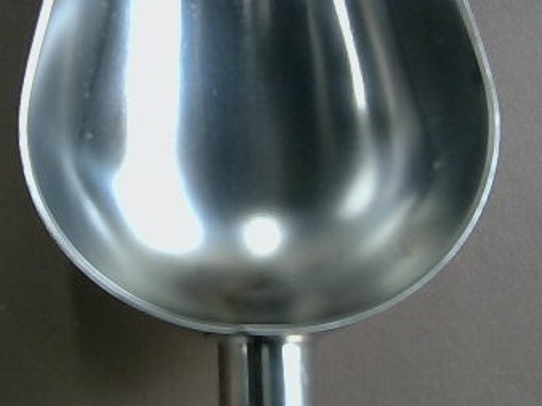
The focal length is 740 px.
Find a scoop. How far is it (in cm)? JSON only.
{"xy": [332, 92], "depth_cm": 15.6}
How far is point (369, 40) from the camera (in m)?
0.157
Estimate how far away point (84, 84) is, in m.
0.153
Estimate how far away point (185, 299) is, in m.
0.137
